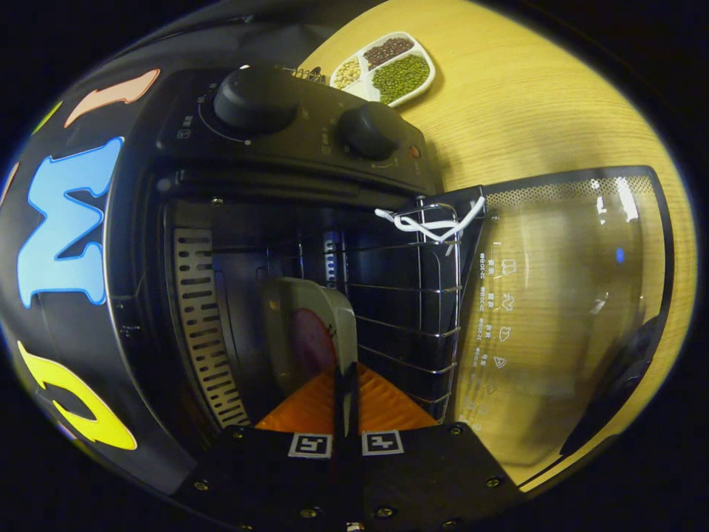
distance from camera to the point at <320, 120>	9.2 centimeters
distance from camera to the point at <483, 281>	14.5 centimeters
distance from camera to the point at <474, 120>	12.7 centimeters
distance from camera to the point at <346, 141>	10.2 centimeters
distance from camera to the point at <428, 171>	14.6 centimeters
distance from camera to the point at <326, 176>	10.2 centimeters
